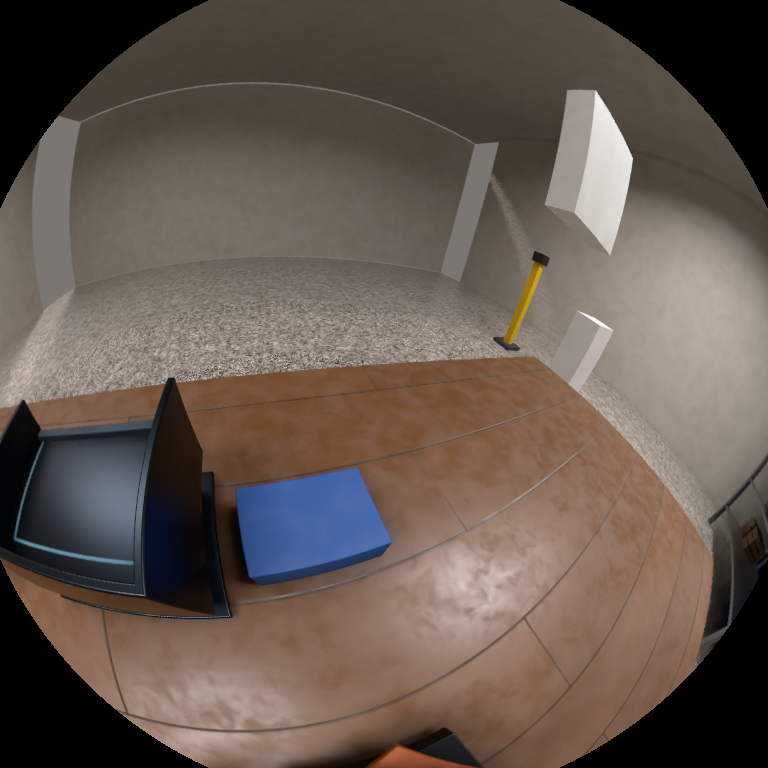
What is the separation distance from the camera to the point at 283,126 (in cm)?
328.1

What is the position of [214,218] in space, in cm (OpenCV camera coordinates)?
(-390.4, -381.2, 406.2)

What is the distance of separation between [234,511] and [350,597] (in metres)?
0.153

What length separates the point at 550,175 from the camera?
3.313 m

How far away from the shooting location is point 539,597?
187 millimetres

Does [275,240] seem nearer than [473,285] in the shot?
Yes

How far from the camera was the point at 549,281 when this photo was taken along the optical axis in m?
4.184

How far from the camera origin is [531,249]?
4.378 metres

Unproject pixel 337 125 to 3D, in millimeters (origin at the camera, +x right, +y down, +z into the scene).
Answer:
(-1098, -6104, 3707)

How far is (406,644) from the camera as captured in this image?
148mm

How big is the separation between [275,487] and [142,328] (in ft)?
10.180

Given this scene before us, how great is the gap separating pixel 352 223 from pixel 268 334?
5.015 meters

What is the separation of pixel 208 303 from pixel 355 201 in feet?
15.513

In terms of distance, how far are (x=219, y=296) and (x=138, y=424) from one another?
3505 millimetres

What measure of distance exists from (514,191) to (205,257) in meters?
7.554

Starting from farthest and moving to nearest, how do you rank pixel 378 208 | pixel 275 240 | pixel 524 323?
pixel 378 208 → pixel 275 240 → pixel 524 323

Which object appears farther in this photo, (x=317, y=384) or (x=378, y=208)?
(x=378, y=208)

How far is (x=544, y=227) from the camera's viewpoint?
154.74 inches

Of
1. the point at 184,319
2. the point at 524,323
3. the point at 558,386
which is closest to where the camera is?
the point at 558,386

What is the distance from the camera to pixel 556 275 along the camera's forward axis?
4.003m

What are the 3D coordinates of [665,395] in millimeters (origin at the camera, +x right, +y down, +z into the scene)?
(4595, 188, 2300)

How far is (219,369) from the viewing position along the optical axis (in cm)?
165.0

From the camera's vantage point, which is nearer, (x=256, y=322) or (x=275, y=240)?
(x=256, y=322)
